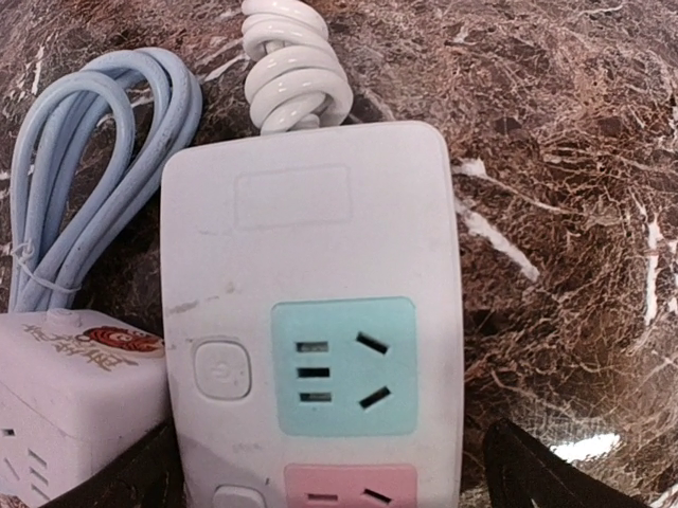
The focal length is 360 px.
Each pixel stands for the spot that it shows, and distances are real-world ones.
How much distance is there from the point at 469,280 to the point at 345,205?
1.99 inches

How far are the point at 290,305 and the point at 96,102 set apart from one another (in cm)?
10.8

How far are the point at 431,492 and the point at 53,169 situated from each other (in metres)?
0.16

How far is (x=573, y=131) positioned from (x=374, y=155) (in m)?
0.08

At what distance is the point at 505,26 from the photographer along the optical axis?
11.3cm

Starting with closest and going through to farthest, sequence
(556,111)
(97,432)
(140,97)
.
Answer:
(97,432), (556,111), (140,97)

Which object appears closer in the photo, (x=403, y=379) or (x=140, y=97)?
(x=403, y=379)

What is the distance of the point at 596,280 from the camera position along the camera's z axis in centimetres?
10.2

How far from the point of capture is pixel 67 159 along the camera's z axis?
0.11 meters

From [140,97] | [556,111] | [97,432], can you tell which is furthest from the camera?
[140,97]

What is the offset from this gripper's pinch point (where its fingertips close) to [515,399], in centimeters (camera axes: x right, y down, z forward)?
(5.9, -0.6, 1.1)

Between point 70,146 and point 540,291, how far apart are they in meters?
0.17

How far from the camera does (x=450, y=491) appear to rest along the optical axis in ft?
0.25

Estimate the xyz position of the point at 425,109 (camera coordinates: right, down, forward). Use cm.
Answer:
(3.3, -5.0, 11.5)

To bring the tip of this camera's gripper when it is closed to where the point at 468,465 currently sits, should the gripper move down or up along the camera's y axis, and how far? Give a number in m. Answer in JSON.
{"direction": "down", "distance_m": 0.017}

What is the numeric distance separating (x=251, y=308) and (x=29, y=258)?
0.297 ft

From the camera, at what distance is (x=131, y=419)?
7.6cm

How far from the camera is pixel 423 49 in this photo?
11.7 centimetres

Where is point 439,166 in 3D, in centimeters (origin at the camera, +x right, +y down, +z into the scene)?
(2.6, -2.1, 8.3)

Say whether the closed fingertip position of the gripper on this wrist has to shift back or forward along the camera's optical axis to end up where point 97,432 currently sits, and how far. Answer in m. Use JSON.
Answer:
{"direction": "back", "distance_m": 0.027}

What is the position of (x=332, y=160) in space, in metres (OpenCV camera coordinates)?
(0.000, -0.023, 0.087)

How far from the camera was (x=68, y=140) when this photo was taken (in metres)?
0.11

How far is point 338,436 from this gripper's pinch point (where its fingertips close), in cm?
1.5

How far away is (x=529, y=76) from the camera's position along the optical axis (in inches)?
4.35

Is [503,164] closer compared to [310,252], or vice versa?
[310,252]

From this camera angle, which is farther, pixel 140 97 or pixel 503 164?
pixel 140 97

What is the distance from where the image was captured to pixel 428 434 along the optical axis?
78 millimetres
